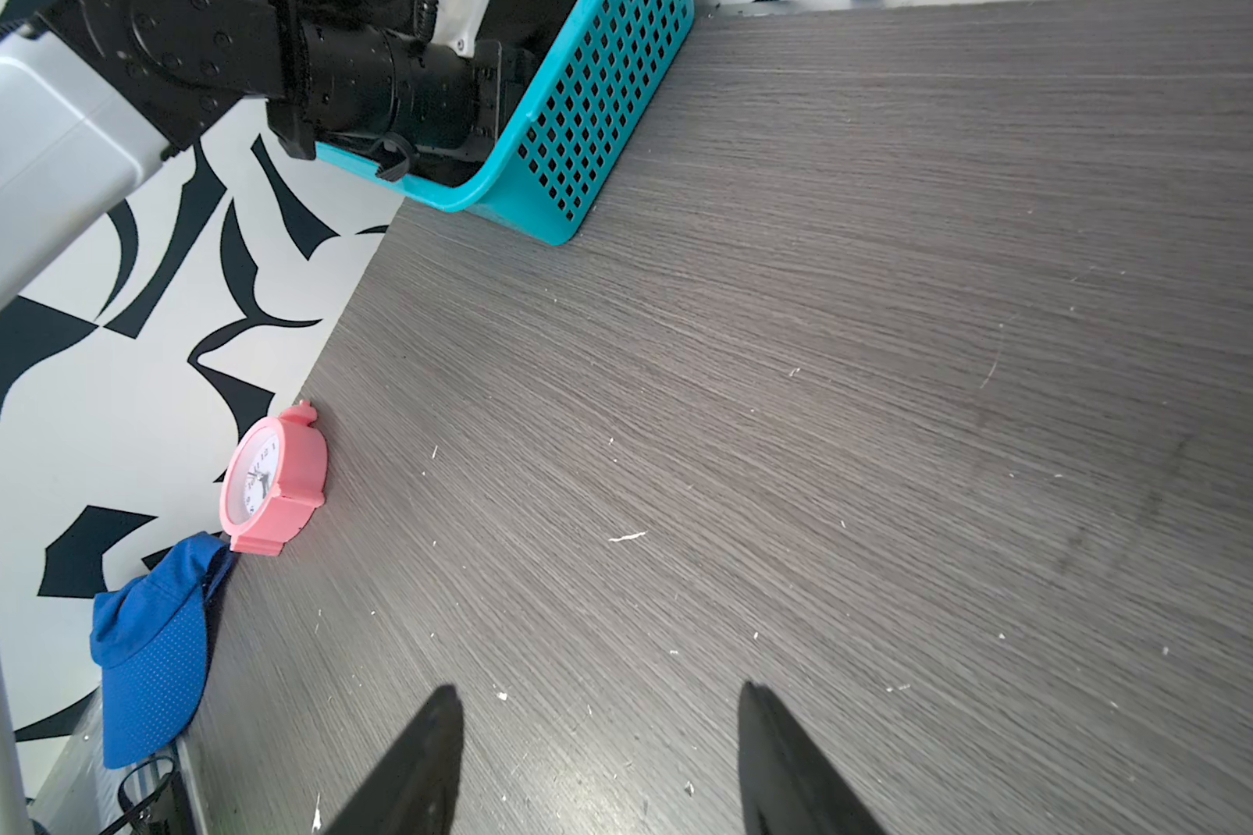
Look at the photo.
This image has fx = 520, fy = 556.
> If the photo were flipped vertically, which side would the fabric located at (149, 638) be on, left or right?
Left.
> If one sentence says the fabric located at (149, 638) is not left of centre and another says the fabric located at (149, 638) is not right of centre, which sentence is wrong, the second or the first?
The first.
